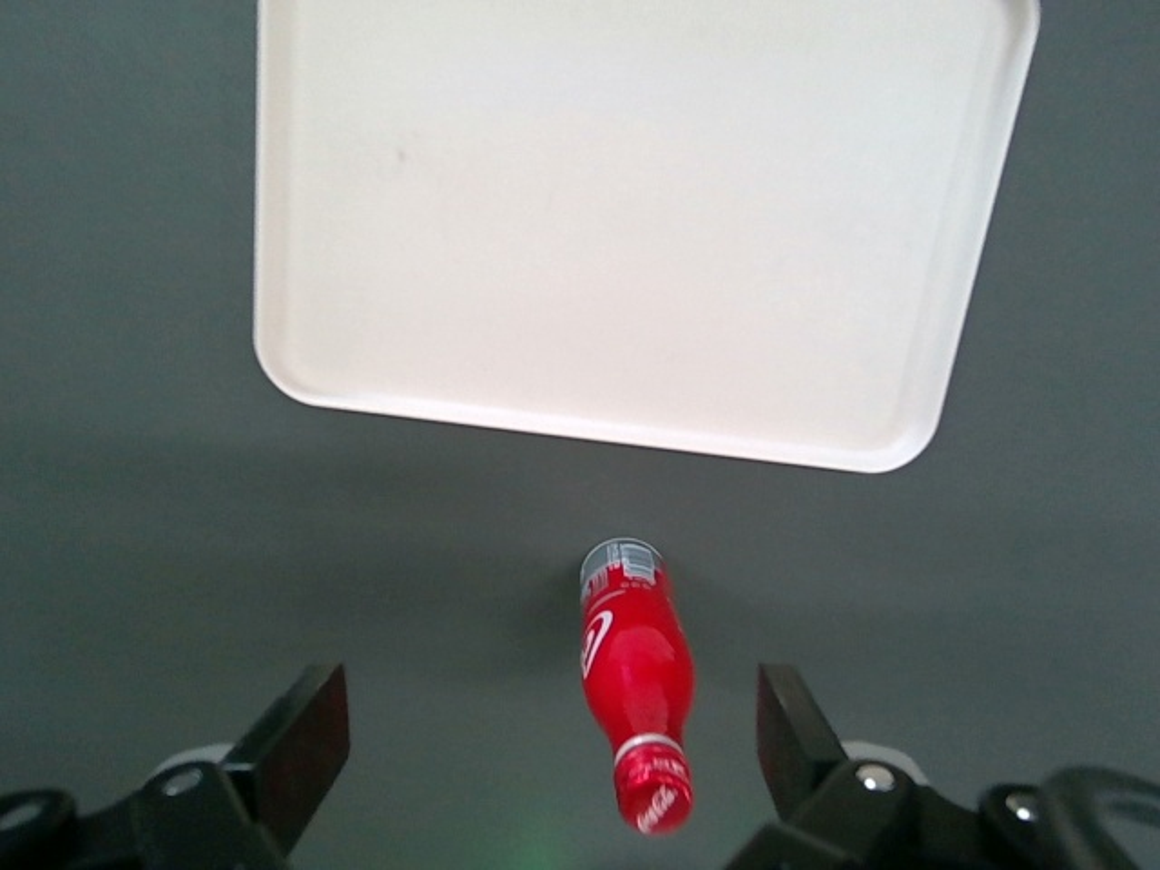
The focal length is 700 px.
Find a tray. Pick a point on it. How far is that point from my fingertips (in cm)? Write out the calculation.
Where the fingertips would meet: at (544, 675), depth ≈ 15.5 cm
Tray: at (675, 225), depth ≈ 37.2 cm
Forward = object depth - fingertip depth = 37.2 - 15.5 = 21.7 cm
Right of the fingertips ≈ 5.6 cm
Down from the fingertips ≈ -16.5 cm
Distance = √(forward² + right² + down²) = √(21.7² + 5.6² + (-16.5)²) = 27.8 cm
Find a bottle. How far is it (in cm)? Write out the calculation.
Location: (635, 660)
Edges: (584, 686), (693, 686)
Size in pixels = 693 - 584 = 109 px
Physical size ≈ 4.9 cm
Depth = focal length · physical size / size in pixels = 700 · 4.9 / 109 = 31.5 cm
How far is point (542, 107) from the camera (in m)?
0.355
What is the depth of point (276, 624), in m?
0.424
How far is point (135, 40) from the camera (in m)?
0.342
